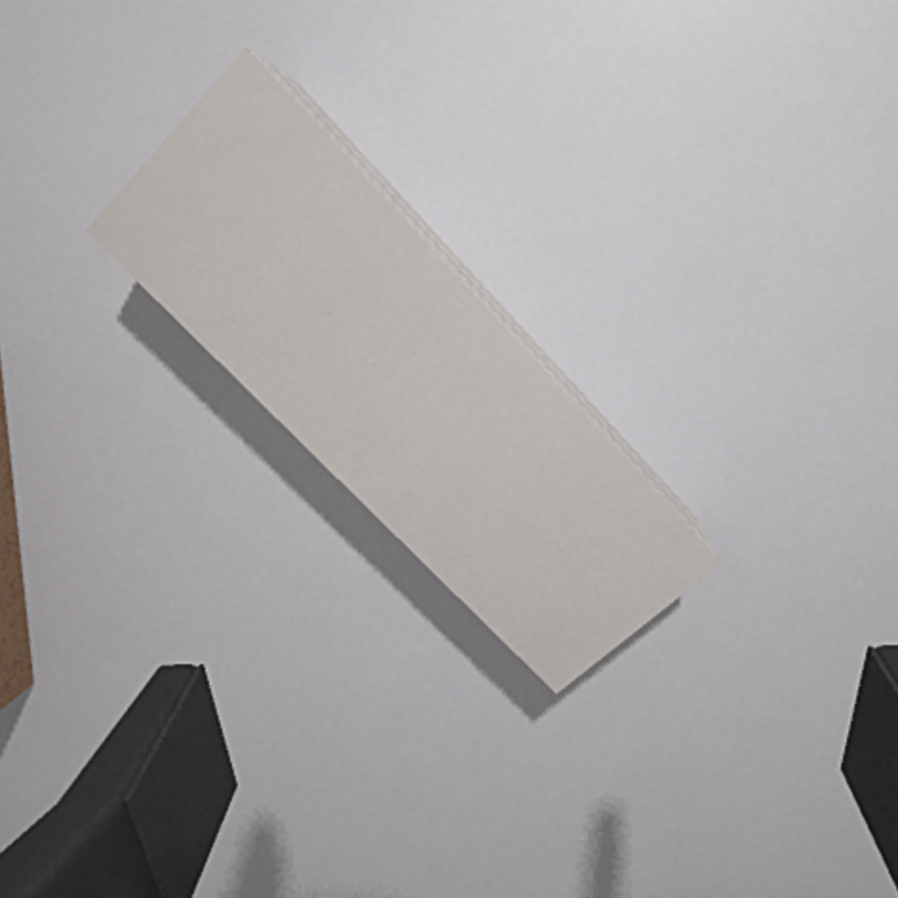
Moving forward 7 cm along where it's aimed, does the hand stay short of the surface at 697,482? yes
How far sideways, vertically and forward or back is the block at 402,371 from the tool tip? 3.3 cm left, 1.1 cm up, 10.8 cm forward
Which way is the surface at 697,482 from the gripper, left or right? right
